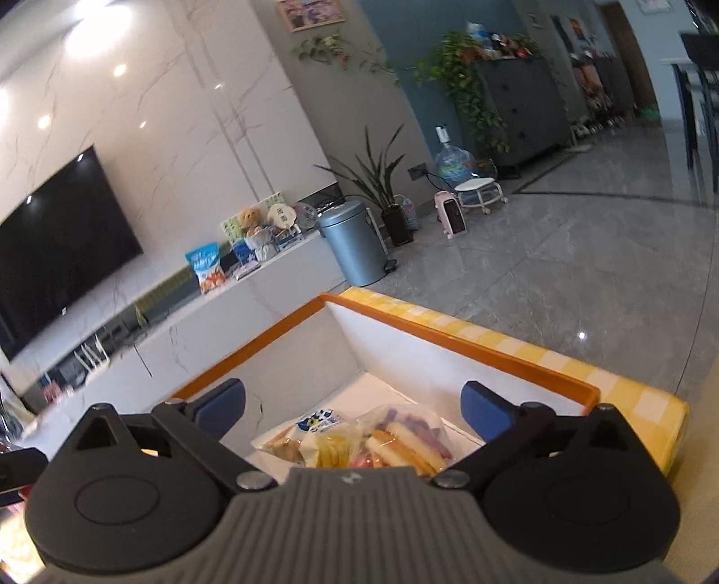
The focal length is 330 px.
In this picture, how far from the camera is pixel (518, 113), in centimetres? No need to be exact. I'd say 207 centimetres.
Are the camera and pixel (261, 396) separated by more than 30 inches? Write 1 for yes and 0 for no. 0
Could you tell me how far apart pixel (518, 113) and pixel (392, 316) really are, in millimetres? 2612 millimetres or so.
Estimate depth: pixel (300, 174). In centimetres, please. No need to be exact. The depth is 183 centimetres.
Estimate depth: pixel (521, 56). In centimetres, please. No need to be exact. The camera is 201 centimetres from pixel (521, 56).
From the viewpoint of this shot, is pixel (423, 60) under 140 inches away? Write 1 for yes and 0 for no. 1
